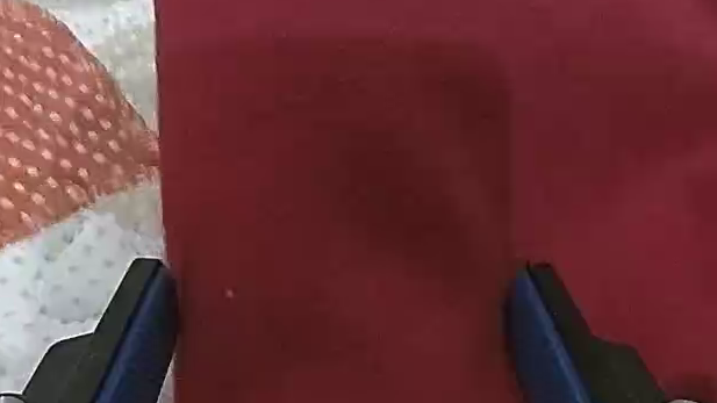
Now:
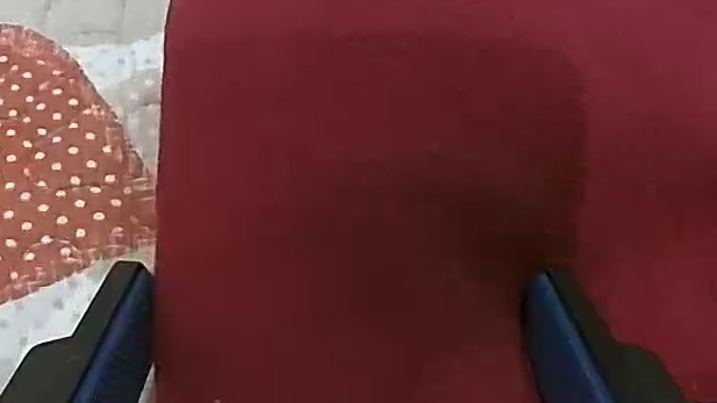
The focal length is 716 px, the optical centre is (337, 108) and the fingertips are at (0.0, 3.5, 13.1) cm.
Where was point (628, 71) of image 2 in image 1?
[580, 38]
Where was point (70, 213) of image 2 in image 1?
[72, 156]
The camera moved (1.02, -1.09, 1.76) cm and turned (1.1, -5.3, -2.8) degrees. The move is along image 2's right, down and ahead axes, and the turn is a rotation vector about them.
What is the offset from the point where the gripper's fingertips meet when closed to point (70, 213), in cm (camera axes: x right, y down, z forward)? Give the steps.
In image 1: (72, 156)
Lens distortion: large, but it mostly cancels out here
Corrected for the turn = (72, 156) rotated by (-1.1, 5.3, 2.8) degrees = (142, 157)
Shift in x = 142 - 70 = 72 px
Pixels from centre = 142 - 337 = -195 px
Depth = (focal length · move right - pixels from centre · move ahead) / shift = (716 · 1.02 - (-195) · 1.76) / 72 = (730.32 - (-343.2)) / 72 = 1073.52 / 72 = 14.9 cm
Right of the camera ≈ -5.9 cm
Down from the camera ≈ 2.3 cm
From the fingertips = (right, down, depth) - fingertips = (-5.9, 2.3, 14.9) - (0.0, 3.5, 13.1) = (-5.9, -1.2, 1.8) cm
Between the fingers? no
